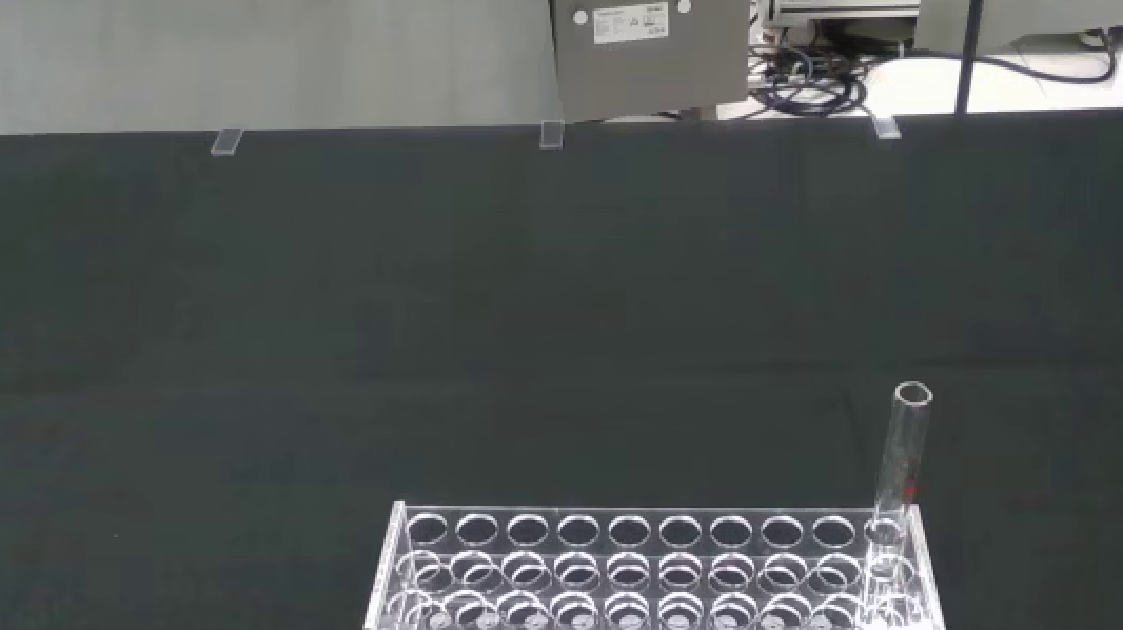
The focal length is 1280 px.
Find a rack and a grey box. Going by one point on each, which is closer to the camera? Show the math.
Rack: pixel (658, 622), depth ≈ 59.2 cm
Grey box: pixel (649, 22), depth ≈ 183.4 cm
Comparison: 59.2 < 183.4
Answer: rack
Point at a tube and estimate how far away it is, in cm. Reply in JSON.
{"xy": [909, 466], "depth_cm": 56.1}
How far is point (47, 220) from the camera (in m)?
0.938
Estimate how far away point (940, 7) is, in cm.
208.8
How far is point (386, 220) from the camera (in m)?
0.937
